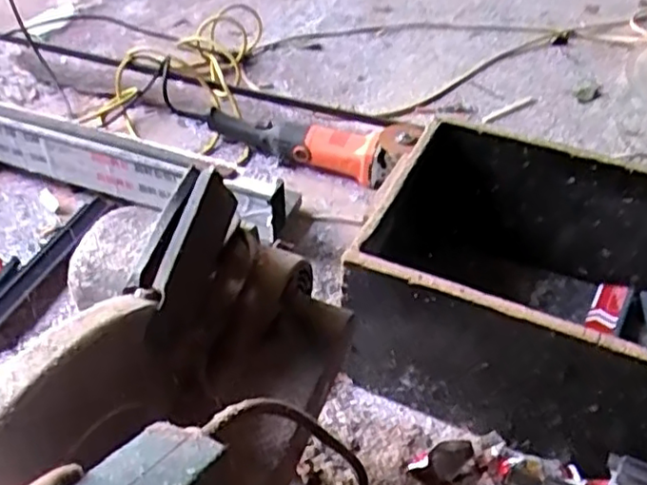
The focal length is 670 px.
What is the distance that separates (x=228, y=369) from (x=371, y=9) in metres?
1.150

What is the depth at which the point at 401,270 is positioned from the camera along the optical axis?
2.071ft

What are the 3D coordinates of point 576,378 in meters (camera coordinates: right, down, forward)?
(0.224, 0.120, 0.595)

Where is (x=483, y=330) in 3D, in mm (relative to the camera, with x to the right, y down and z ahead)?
(147, 81, 618)

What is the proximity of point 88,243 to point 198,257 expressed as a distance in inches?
4.66

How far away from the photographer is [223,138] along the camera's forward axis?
42.02 inches

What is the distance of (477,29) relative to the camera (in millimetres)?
1368

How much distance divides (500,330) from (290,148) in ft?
1.684

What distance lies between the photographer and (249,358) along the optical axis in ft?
1.512

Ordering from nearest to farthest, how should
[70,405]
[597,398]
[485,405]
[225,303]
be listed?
[70,405] < [225,303] < [597,398] < [485,405]

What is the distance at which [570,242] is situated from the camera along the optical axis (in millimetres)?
840

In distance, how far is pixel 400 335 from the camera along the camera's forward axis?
67.4cm

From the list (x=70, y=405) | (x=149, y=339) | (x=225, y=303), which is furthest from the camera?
(x=225, y=303)

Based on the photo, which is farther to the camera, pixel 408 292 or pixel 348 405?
pixel 348 405

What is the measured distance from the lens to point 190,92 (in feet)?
3.807

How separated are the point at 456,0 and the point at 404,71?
332 mm

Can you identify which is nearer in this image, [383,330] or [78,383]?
[78,383]

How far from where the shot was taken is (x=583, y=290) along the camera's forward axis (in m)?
0.849

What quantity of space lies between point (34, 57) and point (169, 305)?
3.054ft

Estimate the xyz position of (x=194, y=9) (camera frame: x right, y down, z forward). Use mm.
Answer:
(-270, -487, 1406)

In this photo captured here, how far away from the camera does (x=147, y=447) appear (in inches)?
11.25

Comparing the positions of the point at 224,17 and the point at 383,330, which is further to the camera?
the point at 224,17

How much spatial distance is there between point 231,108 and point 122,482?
92.7 cm
